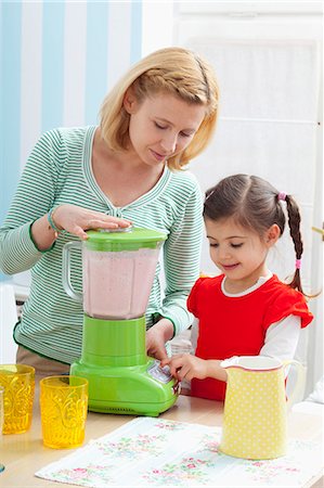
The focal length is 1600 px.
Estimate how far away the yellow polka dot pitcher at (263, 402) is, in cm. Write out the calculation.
Opposite edges: (262, 356), (262, 460)
True size ≈ 18.2 cm
Apparent size = 460 − 356 = 104 px
Depth = focal length × true size / apparent size = 1600 × 18.2 / 104 = 280.0 cm
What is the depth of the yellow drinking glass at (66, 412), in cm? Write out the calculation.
Opposite edges: (64, 375), (64, 449)
True size ≈ 12.9 cm
Apparent size = 449 − 375 = 74 px
Depth = focal length × true size / apparent size = 1600 × 12.9 / 74 = 278.9 cm
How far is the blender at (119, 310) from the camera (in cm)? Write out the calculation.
Opposite edges: (112, 232), (125, 415)
True size ≈ 34.4 cm
Apparent size = √((125 − 112)² + (415 − 232)²) = 183 px
Depth = focal length × true size / apparent size = 1600 × 34.4 / 183 = 300.8 cm
